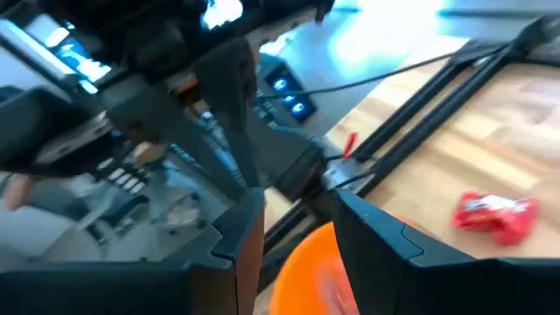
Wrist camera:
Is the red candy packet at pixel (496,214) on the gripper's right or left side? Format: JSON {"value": "right"}
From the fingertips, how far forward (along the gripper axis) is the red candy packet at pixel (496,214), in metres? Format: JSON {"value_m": 0.165}
